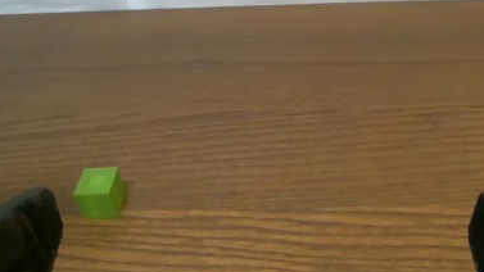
I'm about to grab the green cube. How wide is it? Tell me briefly. 1.4 in, roughly.
How far is the green cube from where the picture was taken? Tell me briefly. The depth is 12.1 in.
